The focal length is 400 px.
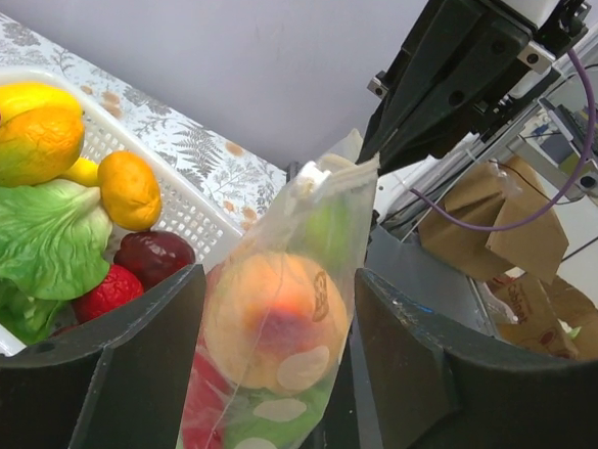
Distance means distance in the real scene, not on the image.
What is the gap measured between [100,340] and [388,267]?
799mm

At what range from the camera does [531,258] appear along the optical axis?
883 millimetres

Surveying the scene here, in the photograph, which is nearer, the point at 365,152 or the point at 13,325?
the point at 365,152

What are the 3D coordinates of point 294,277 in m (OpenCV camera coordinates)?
(-0.002, 0.024, 0.184)

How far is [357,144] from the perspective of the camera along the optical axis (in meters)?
0.280

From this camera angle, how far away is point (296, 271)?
0.185 metres

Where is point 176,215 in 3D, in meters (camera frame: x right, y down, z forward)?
(-0.147, -0.011, 0.474)

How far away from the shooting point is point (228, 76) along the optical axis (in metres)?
0.763

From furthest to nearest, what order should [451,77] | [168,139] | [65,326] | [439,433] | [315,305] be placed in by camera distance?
[168,139]
[65,326]
[451,77]
[315,305]
[439,433]

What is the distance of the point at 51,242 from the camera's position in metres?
0.328

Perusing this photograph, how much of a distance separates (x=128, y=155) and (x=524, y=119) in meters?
0.736

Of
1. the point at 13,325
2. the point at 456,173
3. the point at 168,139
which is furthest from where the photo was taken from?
the point at 456,173

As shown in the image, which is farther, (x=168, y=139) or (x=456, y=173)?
(x=456, y=173)

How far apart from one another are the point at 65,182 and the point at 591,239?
2.950 metres

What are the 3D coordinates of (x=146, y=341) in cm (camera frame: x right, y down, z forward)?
(-3.4, 2.6, 8.7)

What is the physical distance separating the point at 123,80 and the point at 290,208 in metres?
0.722

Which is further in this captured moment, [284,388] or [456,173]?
[456,173]

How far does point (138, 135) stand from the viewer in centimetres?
64.7

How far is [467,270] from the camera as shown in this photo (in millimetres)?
1030

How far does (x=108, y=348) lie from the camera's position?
70 mm

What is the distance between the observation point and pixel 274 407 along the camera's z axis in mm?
206

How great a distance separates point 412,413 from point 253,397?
13.4 cm

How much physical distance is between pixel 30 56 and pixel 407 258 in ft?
2.684
